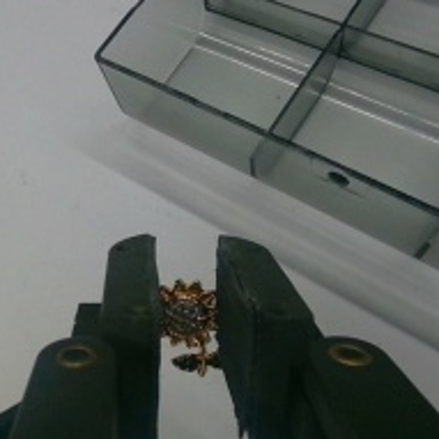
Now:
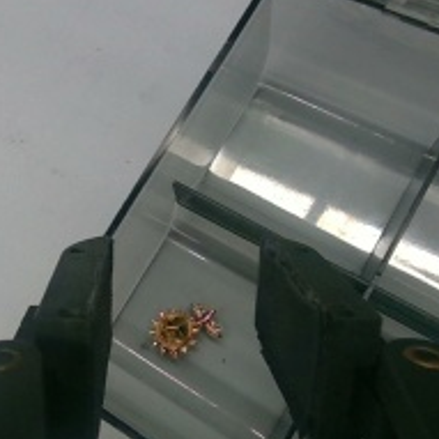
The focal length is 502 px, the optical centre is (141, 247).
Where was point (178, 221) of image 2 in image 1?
[206, 26]
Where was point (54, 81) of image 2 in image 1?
out of view
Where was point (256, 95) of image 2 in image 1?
out of view
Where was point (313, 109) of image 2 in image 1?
out of view
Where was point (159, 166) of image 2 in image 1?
out of view
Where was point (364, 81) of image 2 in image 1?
out of view
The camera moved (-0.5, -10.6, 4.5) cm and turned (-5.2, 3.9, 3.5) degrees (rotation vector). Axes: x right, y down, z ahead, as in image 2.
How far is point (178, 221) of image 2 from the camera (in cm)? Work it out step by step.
Match in image 1: (206, 26)
Lens distortion: small
Corrected for the turn = (206, 26) rotated by (5.2, -3.9, -3.5) degrees = (158, -32)
Parallax in y = -32 - 221 = -253 px
Pixels from centre = -32 - 247 = -279 px
Depth = (focal length * move down - pixels from centre * move ahead) / parallax = (502 * (-10.6) - (-279) * 4.5) / (-253) = (-5321.2 - (-1255.5)) / (-253) = -4065.7 / (-253) = 16.1 cm
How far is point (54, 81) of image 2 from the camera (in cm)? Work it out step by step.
Match in image 1: out of view, so can't triangulate
Depth by eye ≈ 19.0 cm
